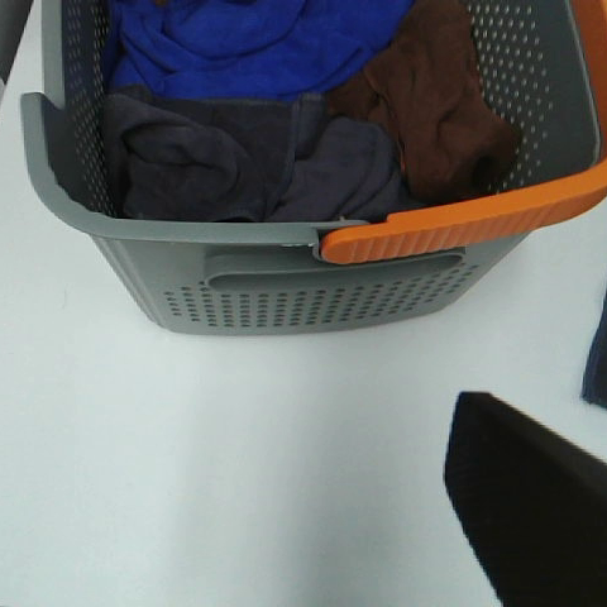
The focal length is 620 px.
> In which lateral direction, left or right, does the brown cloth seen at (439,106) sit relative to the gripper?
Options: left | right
right
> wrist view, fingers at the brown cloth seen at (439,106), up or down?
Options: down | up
up
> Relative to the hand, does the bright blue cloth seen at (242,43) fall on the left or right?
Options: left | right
right
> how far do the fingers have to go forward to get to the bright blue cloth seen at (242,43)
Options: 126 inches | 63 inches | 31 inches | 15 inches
15 inches
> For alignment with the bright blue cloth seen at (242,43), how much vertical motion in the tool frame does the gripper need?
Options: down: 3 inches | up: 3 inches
up: 3 inches
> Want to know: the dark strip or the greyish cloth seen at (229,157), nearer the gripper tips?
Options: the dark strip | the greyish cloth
the greyish cloth
